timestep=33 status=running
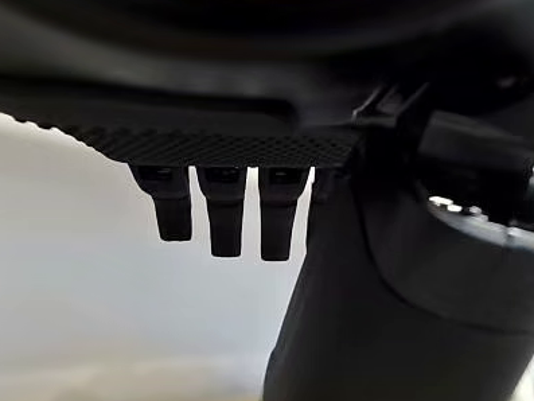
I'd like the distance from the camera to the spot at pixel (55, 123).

about 7 cm

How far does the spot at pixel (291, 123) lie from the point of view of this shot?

about 7 cm

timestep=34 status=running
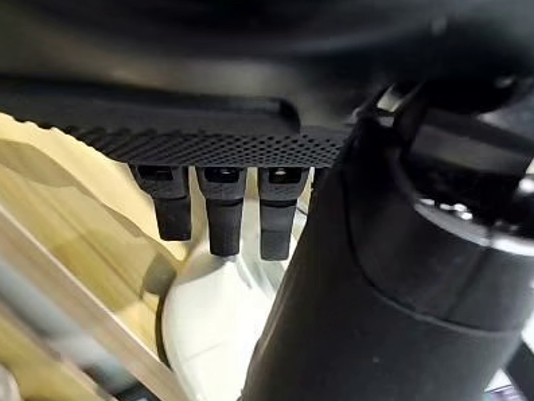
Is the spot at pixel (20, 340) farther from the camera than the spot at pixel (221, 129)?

yes

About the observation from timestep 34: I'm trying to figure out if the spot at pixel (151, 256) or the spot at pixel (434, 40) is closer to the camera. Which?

the spot at pixel (434, 40)

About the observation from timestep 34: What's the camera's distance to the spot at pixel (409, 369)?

about 6 cm

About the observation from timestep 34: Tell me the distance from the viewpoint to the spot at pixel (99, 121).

about 7 cm

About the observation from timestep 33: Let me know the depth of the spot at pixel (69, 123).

about 7 cm

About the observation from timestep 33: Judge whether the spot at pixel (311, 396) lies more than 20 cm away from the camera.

no

